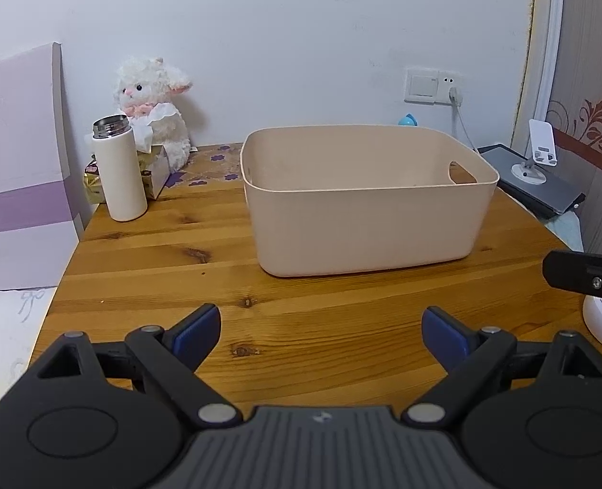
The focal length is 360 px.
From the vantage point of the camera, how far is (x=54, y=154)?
0.596 metres

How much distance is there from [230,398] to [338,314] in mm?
142

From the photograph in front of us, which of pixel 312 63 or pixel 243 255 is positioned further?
pixel 312 63

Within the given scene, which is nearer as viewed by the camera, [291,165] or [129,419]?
[129,419]

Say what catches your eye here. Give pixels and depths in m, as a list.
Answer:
- white flask [119,171]: 0.462 m
- wooden tabletop [169,266]: 0.425 m
- beige bin [370,218]: 0.353 m

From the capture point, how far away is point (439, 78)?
767mm

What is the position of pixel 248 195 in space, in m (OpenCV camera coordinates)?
(-0.053, -0.048, 0.350)

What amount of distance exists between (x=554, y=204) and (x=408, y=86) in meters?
0.445

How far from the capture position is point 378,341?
1.096 feet

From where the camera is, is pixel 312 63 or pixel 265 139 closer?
pixel 265 139

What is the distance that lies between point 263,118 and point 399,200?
1.681ft

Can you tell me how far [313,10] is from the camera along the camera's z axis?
0.634m

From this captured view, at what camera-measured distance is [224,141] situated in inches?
30.36

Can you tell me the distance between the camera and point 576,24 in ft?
1.957

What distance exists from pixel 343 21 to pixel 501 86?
496mm

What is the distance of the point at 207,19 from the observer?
60.3cm

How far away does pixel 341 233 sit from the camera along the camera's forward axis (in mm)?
363

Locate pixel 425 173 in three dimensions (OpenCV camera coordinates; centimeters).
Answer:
(19.8, -11.3, 53.9)
